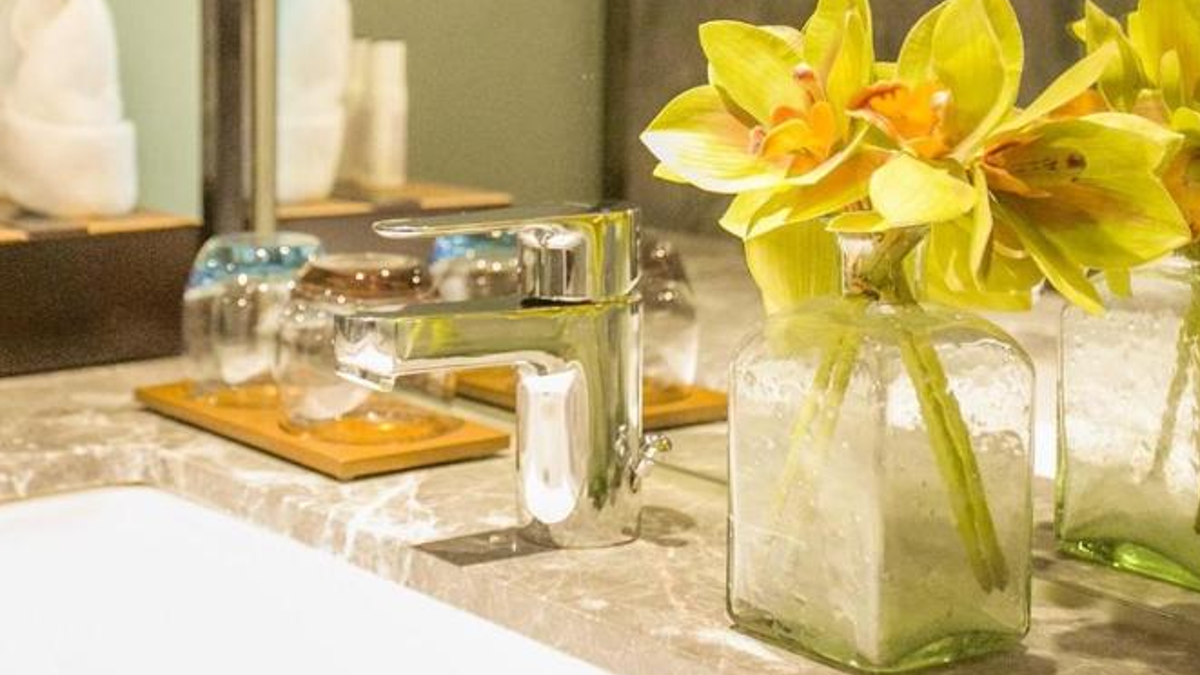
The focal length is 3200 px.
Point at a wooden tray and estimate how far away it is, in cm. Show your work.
Pixel: (320, 450)
Endpoints: (135, 394), (505, 447)
Apparent span = sqrt((505 - 135)^2 + (447 - 394)^2) = 374 px
Physical span ≈ 16.8 cm
Distance = focal length * physical span / apparent span = 3200 * 16.8 / 374 = 143.7 cm
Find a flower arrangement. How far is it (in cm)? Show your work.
Pixel: (894, 274)
Endpoints: (877, 665), (934, 8)
Apparent span = sqrt((934 - 877)^2 + (665 - 8)^2) = 659 px
Physical span ≈ 23.2 cm
Distance = focal length * physical span / apparent span = 3200 * 23.2 / 659 = 112.7 cm
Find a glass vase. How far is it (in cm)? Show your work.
Pixel: (879, 476)
Endpoints: (872, 234), (886, 674)
Apparent span = sqrt((886 - 872)^2 + (674 - 234)^2) = 440 px
Physical span ≈ 15.6 cm
Distance = focal length * physical span / apparent span = 3200 * 15.6 / 440 = 113.5 cm
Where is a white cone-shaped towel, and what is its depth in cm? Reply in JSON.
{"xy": [68, 95], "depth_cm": 164.8}
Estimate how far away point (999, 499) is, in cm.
113.7
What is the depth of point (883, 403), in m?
1.119
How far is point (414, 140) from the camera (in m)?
1.544
